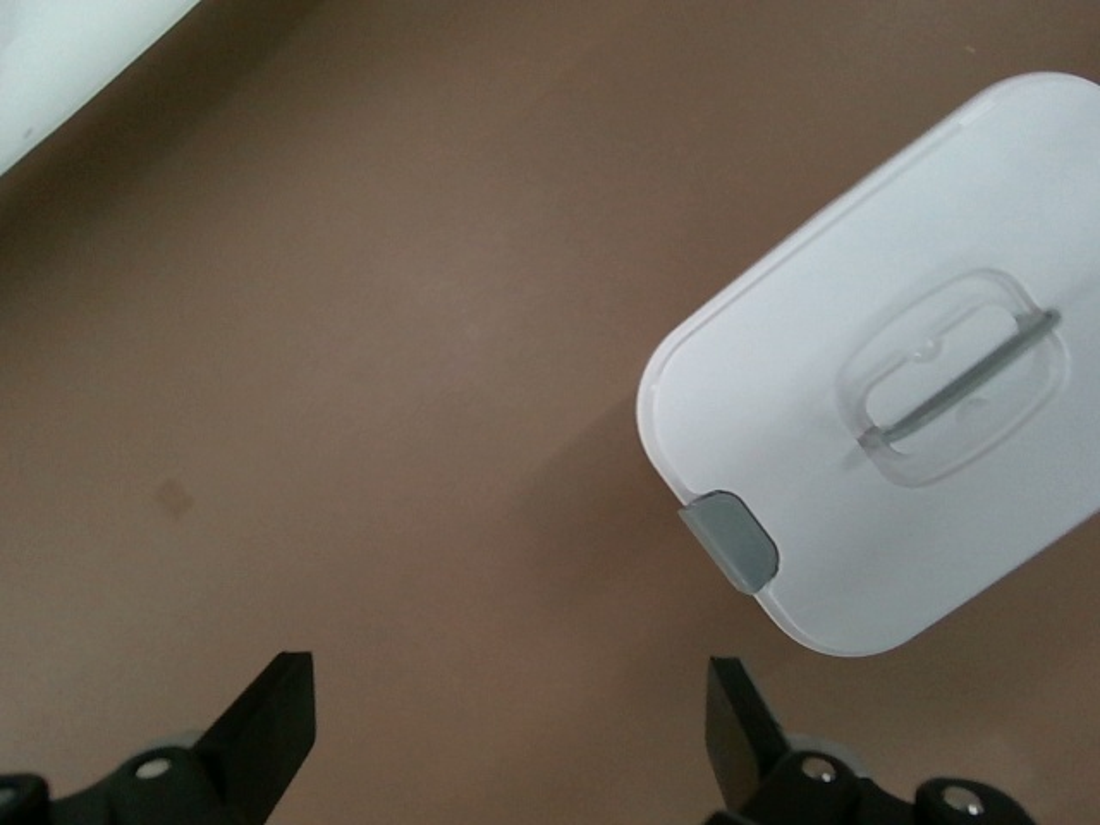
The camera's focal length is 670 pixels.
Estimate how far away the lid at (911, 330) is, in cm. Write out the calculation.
Real size ≈ 23.9 cm
Edge pixels: (823, 211), (1063, 536)
Apparent size = √((1063 - 823)² + (536 - 211)²) = 404 px
Distance = focal length × real size / apparent size = 670 × 23.9 / 404 = 39.6 cm
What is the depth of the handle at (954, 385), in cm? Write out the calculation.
Real size ≈ 12.2 cm
Edge pixels: (877, 445), (1053, 310)
Apparent size = √((1053 - 877)² + (445 - 310)²) = 222 px
Distance = focal length × real size / apparent size = 670 × 12.2 / 222 = 36.8 cm
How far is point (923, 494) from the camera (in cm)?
38.7
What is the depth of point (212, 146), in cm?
51.6
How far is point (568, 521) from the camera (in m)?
0.543
